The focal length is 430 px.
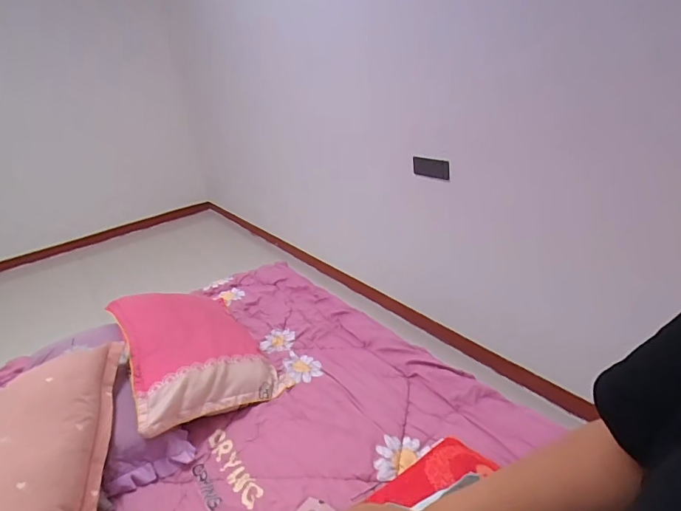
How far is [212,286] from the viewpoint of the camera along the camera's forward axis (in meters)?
1.701

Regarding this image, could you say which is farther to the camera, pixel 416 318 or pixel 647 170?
pixel 416 318

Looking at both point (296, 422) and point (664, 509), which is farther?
point (296, 422)

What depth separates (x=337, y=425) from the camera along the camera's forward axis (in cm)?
103.0

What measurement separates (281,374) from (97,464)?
1.560ft

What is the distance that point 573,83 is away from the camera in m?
0.843

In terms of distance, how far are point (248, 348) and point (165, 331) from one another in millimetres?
250

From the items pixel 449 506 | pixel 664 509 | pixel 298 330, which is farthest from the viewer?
pixel 298 330

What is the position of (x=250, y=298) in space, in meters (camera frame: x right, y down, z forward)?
(-0.340, 0.163, 1.606)

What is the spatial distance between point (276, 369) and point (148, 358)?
345 mm

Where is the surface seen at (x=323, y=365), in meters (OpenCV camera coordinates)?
(-0.048, 0.316, 1.228)

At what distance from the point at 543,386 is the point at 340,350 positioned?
0.816 meters

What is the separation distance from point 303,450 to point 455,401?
1.224 ft

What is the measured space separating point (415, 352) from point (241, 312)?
0.664m

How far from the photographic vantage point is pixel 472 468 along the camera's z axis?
824mm

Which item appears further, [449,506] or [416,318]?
[416,318]

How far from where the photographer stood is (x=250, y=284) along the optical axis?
1.674 meters

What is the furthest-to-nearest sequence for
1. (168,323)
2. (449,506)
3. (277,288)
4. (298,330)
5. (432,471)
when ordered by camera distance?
(277,288) → (298,330) → (168,323) → (432,471) → (449,506)

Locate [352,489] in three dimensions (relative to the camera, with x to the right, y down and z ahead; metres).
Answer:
(0.025, 0.478, 0.872)

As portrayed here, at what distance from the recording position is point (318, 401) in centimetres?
110.8

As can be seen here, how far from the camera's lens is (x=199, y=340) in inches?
49.61

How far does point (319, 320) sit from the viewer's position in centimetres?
140.4

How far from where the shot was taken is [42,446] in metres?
0.835
